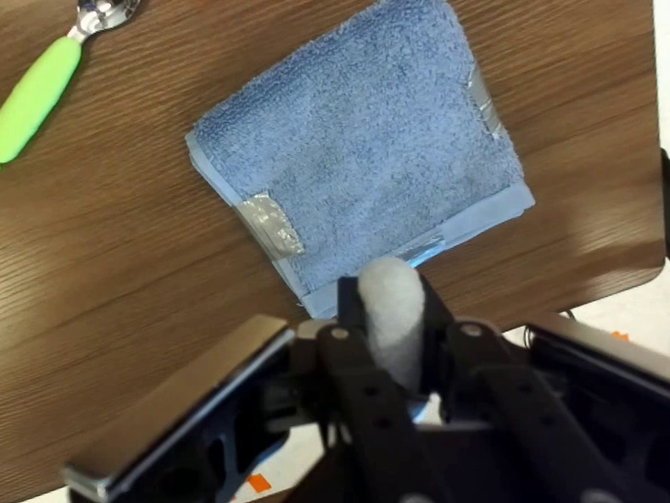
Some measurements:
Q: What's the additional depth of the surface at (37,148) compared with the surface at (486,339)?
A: about 18.2 cm
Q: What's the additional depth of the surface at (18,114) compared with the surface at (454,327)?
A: about 15.1 cm
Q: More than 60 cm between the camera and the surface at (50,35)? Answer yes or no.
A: no
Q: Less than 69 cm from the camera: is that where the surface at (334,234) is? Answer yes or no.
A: yes
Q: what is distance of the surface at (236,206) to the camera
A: about 32.8 cm
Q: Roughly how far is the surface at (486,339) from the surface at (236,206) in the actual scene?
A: about 22.9 cm
